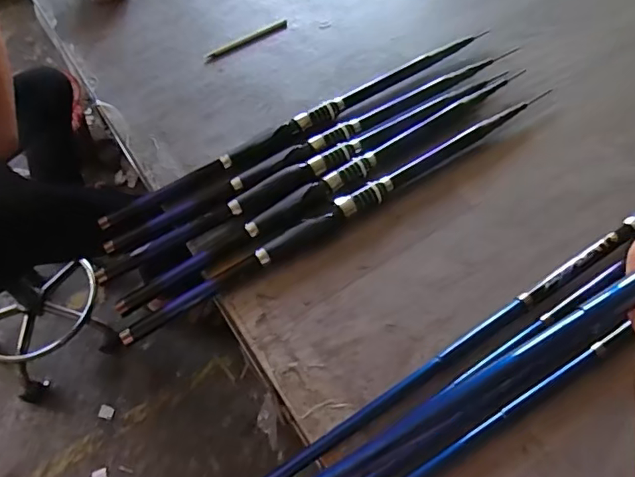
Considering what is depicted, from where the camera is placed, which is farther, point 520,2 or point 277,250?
point 520,2

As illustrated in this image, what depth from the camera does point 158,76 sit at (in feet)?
2.571

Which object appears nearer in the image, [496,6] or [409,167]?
[409,167]

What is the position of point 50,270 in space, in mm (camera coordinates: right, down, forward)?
(-739, 89, 1446)

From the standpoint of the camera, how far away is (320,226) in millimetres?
619

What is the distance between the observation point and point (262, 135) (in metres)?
0.702

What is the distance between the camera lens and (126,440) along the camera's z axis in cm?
124.9

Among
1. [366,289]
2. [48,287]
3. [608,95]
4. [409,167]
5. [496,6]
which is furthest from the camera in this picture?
[48,287]

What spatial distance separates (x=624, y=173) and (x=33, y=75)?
1.262 m

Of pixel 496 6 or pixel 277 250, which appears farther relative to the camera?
pixel 496 6

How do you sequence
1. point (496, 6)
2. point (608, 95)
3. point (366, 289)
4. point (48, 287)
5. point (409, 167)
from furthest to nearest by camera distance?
1. point (48, 287)
2. point (496, 6)
3. point (608, 95)
4. point (409, 167)
5. point (366, 289)

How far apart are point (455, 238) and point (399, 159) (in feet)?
0.410

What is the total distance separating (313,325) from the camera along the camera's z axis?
567 mm

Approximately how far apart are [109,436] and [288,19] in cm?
103.7

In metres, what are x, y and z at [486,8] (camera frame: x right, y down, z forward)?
(0.278, -0.377, 0.857)

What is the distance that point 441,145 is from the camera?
67.2 centimetres

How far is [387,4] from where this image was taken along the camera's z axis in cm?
86.2

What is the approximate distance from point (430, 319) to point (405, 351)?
4.6cm

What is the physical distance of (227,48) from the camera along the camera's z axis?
81.4 cm

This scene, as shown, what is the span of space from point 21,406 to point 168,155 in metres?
0.948

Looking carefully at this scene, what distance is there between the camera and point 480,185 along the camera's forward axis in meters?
0.646

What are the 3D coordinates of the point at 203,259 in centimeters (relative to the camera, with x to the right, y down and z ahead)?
(-13.5, 2.5, 61.5)

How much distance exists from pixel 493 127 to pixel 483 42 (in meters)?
0.176
